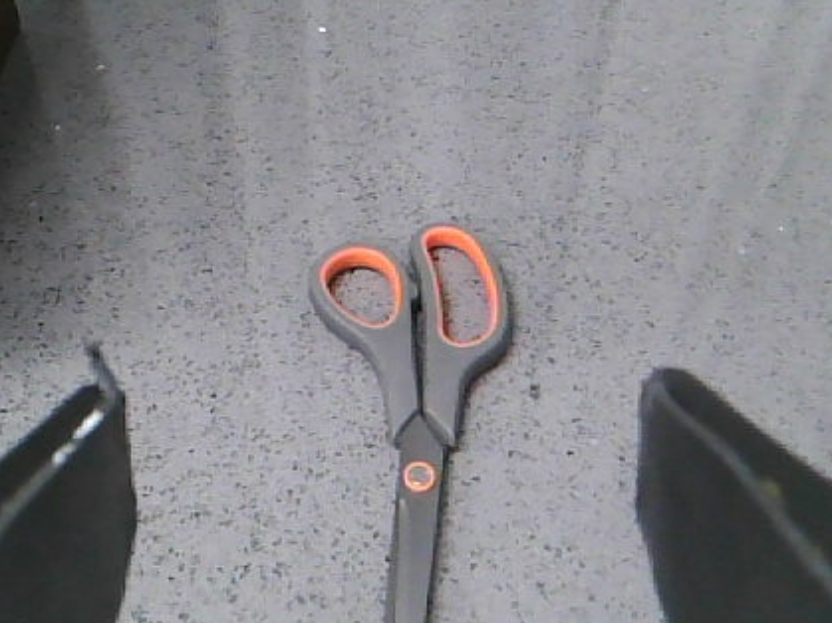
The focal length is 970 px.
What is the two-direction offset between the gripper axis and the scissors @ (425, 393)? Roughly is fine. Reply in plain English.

The gripper should go 0.02 m to the right and 0.12 m down.

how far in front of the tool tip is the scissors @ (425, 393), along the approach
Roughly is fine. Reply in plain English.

That'd be 0.19 m.

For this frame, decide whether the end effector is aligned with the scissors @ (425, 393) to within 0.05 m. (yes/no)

no

